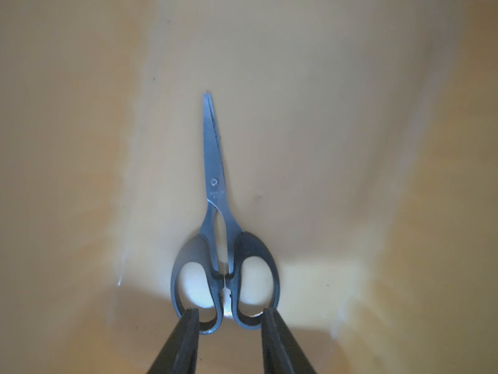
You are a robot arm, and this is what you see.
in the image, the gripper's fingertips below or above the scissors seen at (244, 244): below
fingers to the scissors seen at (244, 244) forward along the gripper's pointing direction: 33 mm
